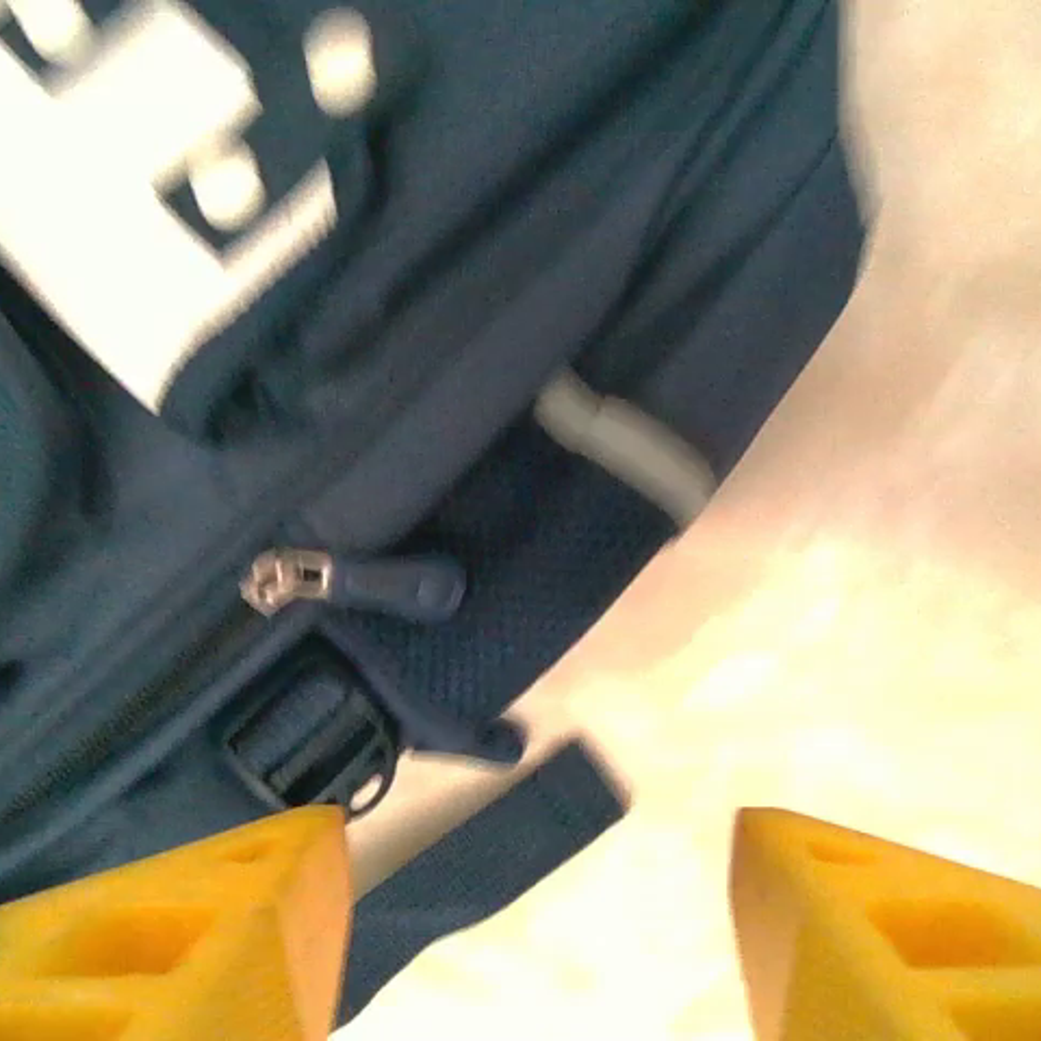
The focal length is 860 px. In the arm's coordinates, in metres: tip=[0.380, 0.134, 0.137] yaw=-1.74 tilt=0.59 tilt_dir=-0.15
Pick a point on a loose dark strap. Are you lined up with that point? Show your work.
Loose dark strap: pixel (471, 836)
Where the gripper would land: (545, 731)
Offset right in the image ≈ -0.020 m
Offset up in the image ≈ -0.026 m
Image right, in the arm's axes = (cos(yaw), sin(yaw)) = (cos(-1.74), sin(-1.74)) = (-0.168, -0.986)
Image up, in the arm's axes = (-sin(yaw), cos(yaw)) = (0.986, -0.168)
Move = offset right × image right + offset up × image up = -0.020 × (-0.168, -0.986) + (-0.026) × (0.986, -0.168) = (-0.022, 0.024) m
Goal = tip + move = (0.380, 0.134) + (-0.022, 0.024) = (0.358, 0.158) m
Distance to move = √((-0.022)² + 0.024²) = 0.033 m
Lined up (within 0.02 m)? 0.033 ≥ 0.02, so no
